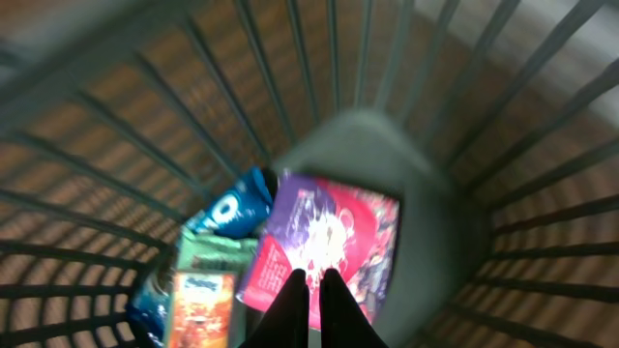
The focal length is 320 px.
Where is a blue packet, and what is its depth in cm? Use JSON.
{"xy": [233, 217], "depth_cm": 32.5}
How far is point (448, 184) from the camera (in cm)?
36.3
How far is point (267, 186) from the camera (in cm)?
36.1
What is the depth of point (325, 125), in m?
0.391
